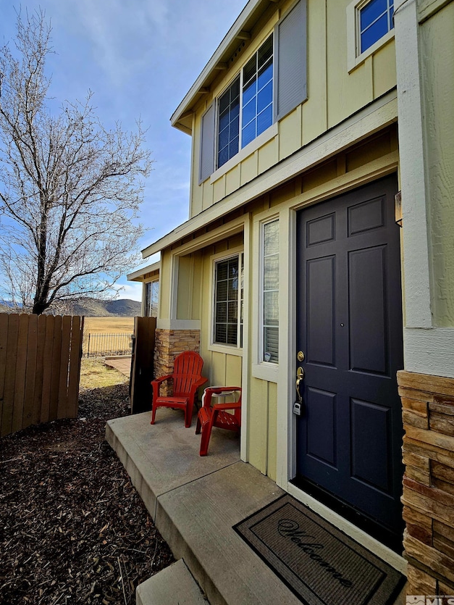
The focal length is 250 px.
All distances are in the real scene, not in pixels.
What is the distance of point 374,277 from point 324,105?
159cm

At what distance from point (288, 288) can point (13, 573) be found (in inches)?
109

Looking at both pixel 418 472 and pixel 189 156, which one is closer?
pixel 418 472

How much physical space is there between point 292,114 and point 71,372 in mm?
4638

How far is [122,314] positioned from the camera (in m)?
42.6

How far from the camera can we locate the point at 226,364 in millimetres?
3695

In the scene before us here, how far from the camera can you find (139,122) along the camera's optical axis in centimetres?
594

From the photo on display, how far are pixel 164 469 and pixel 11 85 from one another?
23.7 feet

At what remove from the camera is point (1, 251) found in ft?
17.4

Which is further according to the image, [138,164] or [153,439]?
[138,164]

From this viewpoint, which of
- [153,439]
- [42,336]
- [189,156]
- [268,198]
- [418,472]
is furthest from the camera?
[189,156]

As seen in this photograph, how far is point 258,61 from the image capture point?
3.08 m

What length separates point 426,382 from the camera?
1.05 m

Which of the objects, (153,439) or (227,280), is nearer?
(153,439)

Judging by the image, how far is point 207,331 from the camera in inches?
164

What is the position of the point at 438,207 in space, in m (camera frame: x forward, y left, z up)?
(1.08, -0.91, 0.41)

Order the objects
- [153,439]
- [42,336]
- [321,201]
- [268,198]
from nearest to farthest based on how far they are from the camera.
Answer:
[321,201]
[268,198]
[153,439]
[42,336]

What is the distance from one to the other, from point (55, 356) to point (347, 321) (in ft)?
13.8

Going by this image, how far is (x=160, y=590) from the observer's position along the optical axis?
4.69 ft

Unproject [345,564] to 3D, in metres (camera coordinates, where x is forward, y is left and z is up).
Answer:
(1.50, -0.70, -1.55)

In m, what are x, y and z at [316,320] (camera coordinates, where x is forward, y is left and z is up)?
(2.11, -0.75, -0.15)

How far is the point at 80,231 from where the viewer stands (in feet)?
18.6

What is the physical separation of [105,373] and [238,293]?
19.5 feet
